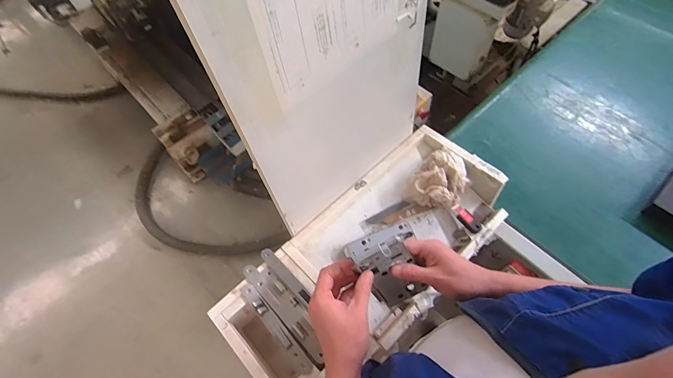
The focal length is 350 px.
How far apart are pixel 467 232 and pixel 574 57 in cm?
92.7

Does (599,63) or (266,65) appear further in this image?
(599,63)

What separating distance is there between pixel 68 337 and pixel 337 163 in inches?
76.52

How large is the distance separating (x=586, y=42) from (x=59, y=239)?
2.804m

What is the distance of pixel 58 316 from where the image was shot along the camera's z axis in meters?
1.841

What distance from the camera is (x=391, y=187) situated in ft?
2.406

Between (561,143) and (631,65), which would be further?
(631,65)

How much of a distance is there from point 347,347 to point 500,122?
0.896m

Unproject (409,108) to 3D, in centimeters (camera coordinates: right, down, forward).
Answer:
(14.2, -15.7, 68.3)

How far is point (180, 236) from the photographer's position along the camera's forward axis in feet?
6.732

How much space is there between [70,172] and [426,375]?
2730 mm

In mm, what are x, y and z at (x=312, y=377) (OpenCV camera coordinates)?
(-36, 282, 530)

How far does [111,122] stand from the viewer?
2496 millimetres

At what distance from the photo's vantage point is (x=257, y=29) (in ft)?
1.122

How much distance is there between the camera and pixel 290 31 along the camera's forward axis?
0.370 metres

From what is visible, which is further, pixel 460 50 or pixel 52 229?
pixel 52 229

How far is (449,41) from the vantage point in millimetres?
1921

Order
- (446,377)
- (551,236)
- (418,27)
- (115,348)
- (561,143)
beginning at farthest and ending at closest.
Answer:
1. (115,348)
2. (561,143)
3. (551,236)
4. (418,27)
5. (446,377)

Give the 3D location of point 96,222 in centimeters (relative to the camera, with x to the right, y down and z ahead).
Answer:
(-144.9, 20.1, 213.9)

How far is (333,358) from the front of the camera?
43.2 cm

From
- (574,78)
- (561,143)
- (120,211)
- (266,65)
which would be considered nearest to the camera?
(266,65)

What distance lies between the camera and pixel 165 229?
2.080m

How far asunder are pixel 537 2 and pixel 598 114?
817 millimetres
